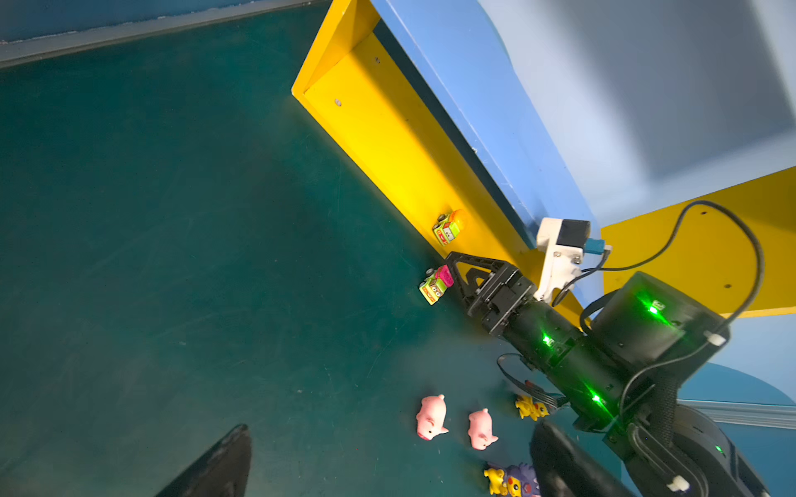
When the gripper slides sideways to push the pig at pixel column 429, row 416, which side of the gripper trails, left or right, from the camera's view? Answer: left
If the image gets a direction arrow showing which way the pig must move to reach the gripper, does it point right or left? Answer: left
